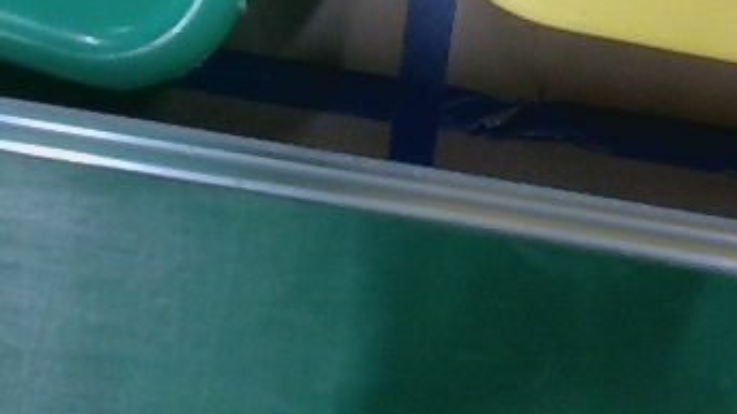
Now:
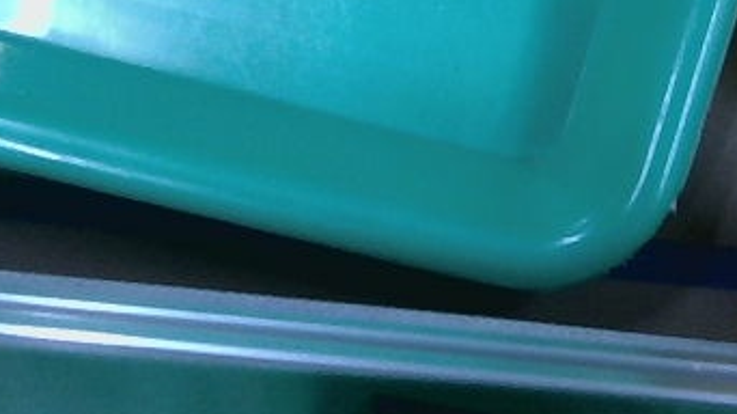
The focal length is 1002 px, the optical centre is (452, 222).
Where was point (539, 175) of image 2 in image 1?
out of view
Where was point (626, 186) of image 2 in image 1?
out of view
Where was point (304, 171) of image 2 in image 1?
out of view
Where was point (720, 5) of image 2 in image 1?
out of view
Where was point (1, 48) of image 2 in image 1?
out of view
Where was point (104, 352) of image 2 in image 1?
out of view
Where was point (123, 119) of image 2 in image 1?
out of view
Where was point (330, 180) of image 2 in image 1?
out of view
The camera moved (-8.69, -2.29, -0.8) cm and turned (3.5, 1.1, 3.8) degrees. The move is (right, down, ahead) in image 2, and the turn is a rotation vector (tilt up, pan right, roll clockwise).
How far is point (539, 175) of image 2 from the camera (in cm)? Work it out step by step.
Match in image 1: out of view, so can't triangulate
Depth by eye: about 20.6 cm
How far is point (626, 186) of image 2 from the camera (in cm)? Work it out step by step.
Match in image 1: out of view, so can't triangulate
Depth by eye: about 19.2 cm
